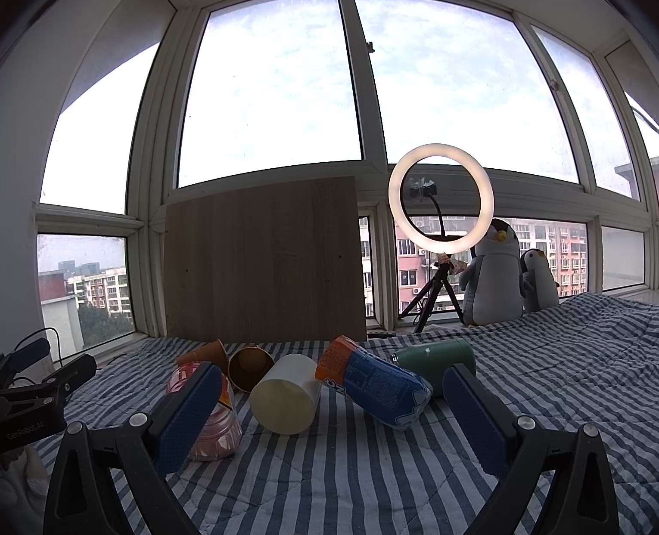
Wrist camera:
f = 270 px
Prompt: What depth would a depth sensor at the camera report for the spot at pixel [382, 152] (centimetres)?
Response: approximately 67.6 cm

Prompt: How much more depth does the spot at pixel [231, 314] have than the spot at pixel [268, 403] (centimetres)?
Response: approximately 38.0 cm

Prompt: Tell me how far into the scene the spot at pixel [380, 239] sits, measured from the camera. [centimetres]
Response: approximately 68.8 cm

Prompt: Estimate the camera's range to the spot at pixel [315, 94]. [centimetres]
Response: approximately 70.2 cm

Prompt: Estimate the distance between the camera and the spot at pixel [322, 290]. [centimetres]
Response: approximately 62.5 cm

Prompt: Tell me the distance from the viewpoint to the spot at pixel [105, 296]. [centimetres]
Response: approximately 56.7 cm

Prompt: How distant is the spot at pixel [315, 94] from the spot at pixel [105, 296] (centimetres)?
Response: approximately 87.8 cm

